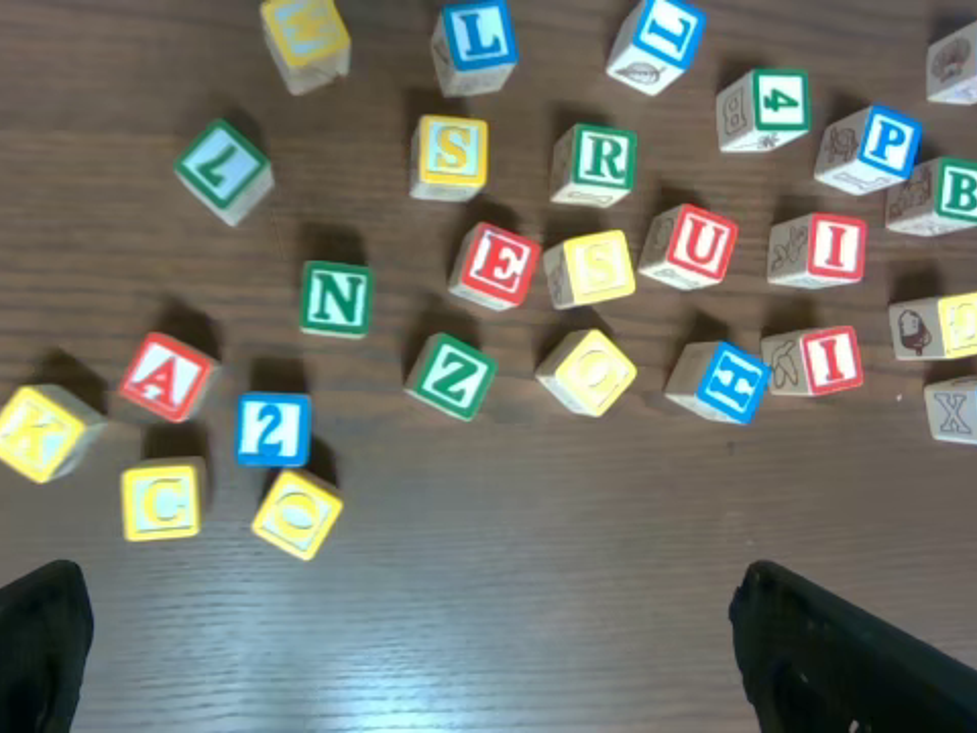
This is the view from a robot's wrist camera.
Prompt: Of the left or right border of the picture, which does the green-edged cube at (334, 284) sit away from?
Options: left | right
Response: right

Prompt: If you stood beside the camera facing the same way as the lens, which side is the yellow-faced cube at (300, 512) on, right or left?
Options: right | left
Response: left

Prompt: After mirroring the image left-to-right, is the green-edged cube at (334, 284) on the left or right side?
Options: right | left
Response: right

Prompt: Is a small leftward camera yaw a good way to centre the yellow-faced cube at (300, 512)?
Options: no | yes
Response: yes

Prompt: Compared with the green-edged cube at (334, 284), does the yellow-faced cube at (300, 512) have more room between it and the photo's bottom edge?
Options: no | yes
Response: no

